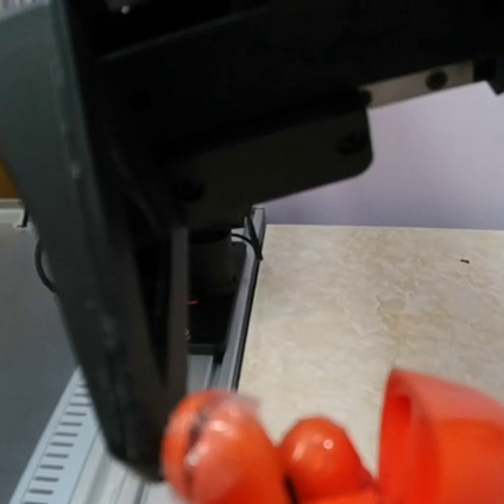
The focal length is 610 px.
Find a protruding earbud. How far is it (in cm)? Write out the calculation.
Position in the image: (214, 458)
Endpoints: (173, 490), (279, 463)
Size in the image = √((279 − 173)² + (490 − 463)²) = 109 px
Actual size ≈ 1.4 cm
Distance = focal length × actual size / size in the image = 610 × 1.4 / 109 = 7.8 cm
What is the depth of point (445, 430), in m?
0.07
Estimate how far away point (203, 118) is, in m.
0.12
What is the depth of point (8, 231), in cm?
70.8
